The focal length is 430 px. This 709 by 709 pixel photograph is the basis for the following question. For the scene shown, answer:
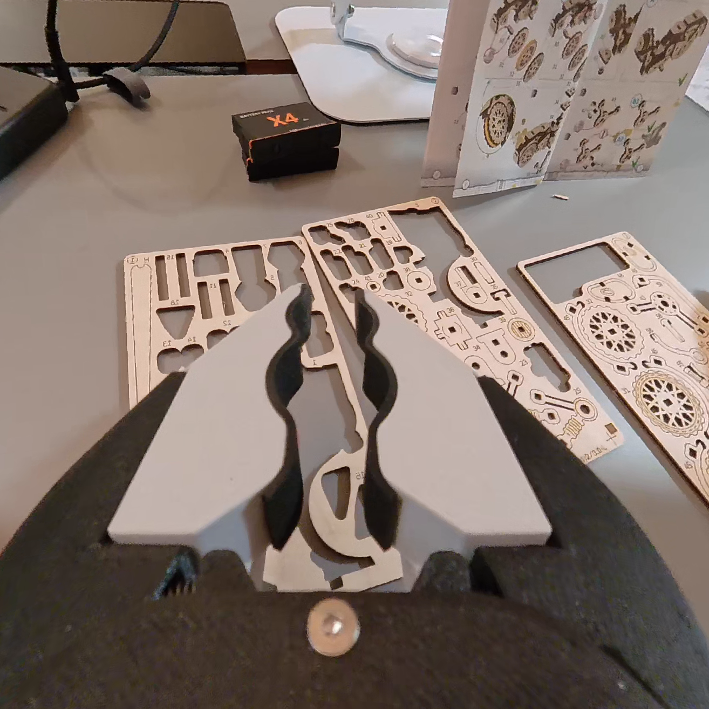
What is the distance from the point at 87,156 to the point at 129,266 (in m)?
0.091

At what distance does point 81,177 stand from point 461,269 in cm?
21.5

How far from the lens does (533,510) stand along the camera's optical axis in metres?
0.070

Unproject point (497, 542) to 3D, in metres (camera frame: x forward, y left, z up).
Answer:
(0.066, -0.021, -0.027)

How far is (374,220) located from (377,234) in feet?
0.033

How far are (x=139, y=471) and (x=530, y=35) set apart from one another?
263 mm

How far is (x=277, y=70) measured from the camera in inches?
12.76

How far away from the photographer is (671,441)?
20.3 centimetres

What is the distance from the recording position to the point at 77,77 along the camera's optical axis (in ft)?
0.901

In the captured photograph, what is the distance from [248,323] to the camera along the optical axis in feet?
0.363

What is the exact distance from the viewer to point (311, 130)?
237 mm

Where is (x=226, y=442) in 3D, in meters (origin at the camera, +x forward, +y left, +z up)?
(0.079, 0.023, -0.015)

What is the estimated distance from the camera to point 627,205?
29.1 cm

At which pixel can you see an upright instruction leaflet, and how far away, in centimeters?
(568, 38), 22.6 centimeters

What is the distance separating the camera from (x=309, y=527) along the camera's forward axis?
162 millimetres
